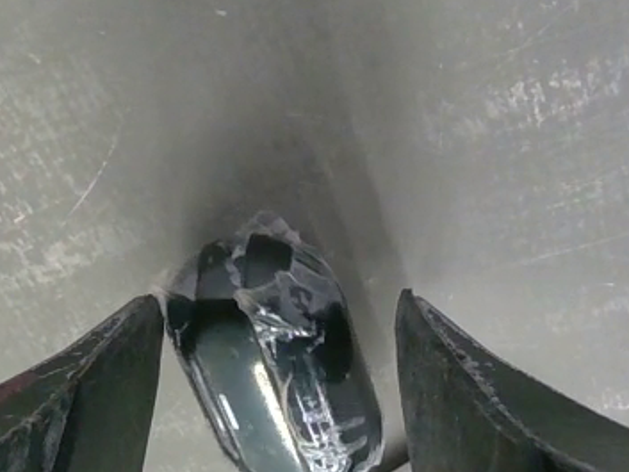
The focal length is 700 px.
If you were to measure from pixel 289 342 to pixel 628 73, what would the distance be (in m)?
0.085

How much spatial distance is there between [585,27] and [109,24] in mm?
93

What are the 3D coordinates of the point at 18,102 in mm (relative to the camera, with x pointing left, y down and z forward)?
(62, -28, 142)

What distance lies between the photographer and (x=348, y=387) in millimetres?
141

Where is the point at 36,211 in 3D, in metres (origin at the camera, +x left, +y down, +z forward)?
(0.062, -0.006, 0.154)

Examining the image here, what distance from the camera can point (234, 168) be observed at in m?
0.149

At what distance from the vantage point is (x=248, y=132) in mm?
145

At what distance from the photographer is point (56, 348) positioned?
172 millimetres

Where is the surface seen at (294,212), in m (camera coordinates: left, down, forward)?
(0.004, -0.005, 0.154)

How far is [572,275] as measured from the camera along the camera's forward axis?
161 mm

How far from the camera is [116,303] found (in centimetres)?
16.6

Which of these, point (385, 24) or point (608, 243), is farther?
point (608, 243)

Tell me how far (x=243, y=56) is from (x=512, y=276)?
0.256ft

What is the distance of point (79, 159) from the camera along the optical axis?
0.148 m

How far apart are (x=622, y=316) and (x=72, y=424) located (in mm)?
130

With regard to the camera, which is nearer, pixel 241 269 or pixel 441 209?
pixel 241 269

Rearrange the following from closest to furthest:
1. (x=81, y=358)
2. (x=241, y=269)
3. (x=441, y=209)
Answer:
(x=81, y=358), (x=241, y=269), (x=441, y=209)

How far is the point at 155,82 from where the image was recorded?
14.0 cm

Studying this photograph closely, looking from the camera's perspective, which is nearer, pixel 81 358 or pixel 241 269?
pixel 81 358

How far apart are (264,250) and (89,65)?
0.052 m

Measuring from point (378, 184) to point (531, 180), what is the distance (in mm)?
33

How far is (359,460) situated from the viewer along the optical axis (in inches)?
5.73

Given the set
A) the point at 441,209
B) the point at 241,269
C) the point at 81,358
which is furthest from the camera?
the point at 441,209
